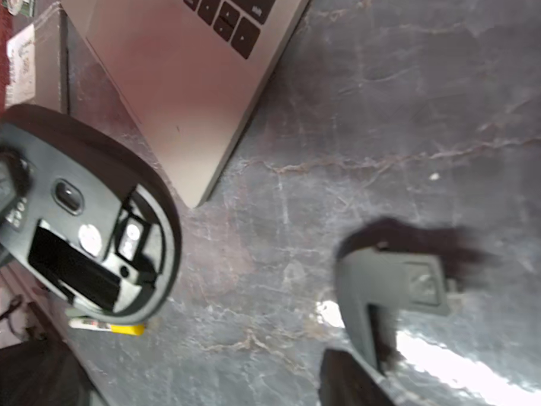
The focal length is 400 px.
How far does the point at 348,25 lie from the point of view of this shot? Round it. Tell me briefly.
Looks like 18 cm.
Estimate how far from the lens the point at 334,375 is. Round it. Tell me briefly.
Roughly 10 cm from the viewpoint.
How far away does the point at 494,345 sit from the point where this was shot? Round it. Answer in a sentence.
The point at 494,345 sits about 16 cm away.
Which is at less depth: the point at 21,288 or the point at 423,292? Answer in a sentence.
The point at 423,292 is closest.
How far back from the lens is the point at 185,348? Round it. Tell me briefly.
Maybe 28 cm.
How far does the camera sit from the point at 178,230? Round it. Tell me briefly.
Roughly 14 cm.
